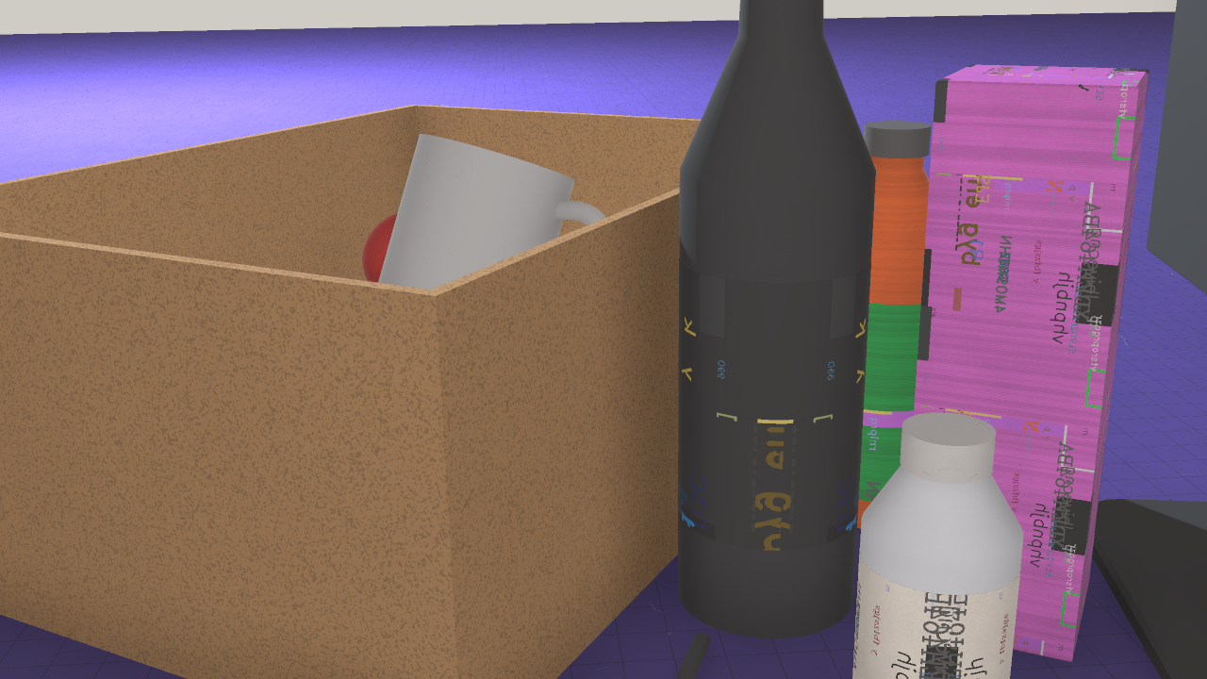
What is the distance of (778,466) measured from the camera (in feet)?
1.557

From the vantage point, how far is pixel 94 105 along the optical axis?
2357 millimetres

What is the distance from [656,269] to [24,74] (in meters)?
2.977

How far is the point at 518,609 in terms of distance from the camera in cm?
43.8

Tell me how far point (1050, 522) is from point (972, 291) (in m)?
0.094

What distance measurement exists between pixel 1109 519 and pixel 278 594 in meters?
0.380

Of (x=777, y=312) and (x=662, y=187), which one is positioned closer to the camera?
(x=777, y=312)

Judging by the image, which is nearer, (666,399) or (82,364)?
(82,364)

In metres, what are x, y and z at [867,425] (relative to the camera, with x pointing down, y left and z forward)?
(0.041, -0.124, 0.575)

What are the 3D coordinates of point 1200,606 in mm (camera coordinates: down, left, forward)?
(109, -244, 498)

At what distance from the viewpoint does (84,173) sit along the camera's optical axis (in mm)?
601

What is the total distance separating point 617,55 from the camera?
10.866 ft

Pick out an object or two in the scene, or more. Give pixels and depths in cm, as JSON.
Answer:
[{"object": "bottle", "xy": [938, 560], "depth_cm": 39.1}]

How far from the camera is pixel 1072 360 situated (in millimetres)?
445

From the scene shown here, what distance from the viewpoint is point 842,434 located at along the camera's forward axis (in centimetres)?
48.0

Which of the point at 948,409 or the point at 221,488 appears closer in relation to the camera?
the point at 221,488

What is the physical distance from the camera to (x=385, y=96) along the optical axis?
2425mm

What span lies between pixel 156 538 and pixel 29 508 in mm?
71
